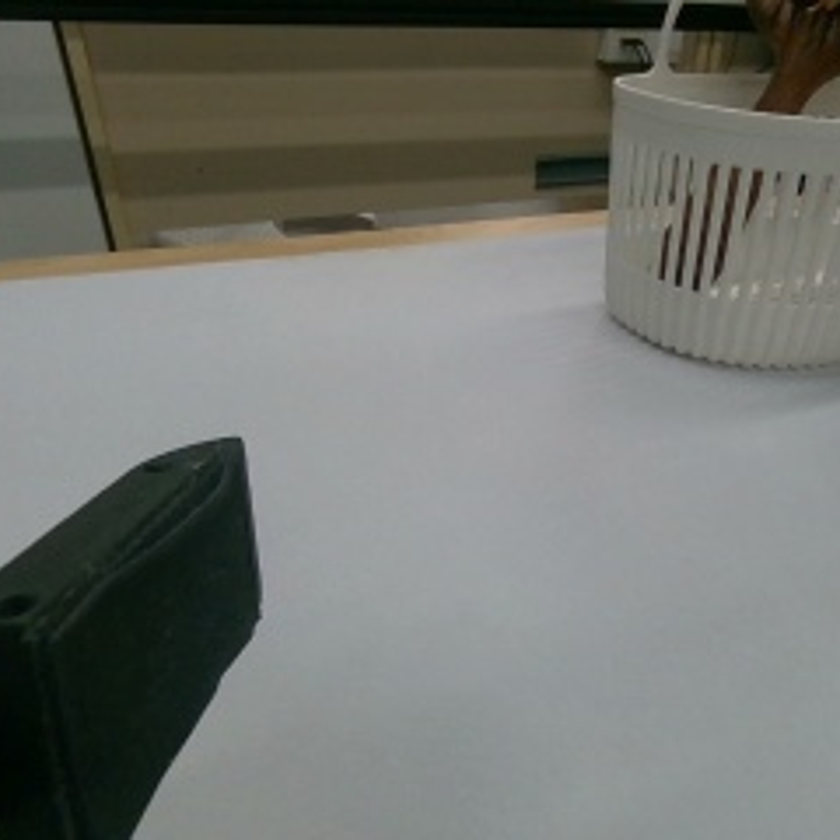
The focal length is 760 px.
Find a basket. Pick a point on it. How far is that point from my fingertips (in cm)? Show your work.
Where the fingertips would meet: pixel (591, 470), depth ≈ 11.4 cm
Basket: pixel (789, 225), depth ≈ 28.1 cm
Forward = object depth − fingertip depth = 28.1 − 11.4 = 16.7 cm
Right of the fingertips ≈ 8.8 cm
Down from the fingertips ≈ -7.9 cm
Total distance = √(forward² + right² + down²) = √(16.7² + 8.8² + (-7.9)²) = 20.5 cm
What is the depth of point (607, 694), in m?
0.17
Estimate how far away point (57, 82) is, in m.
1.14
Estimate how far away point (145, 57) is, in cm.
118.0
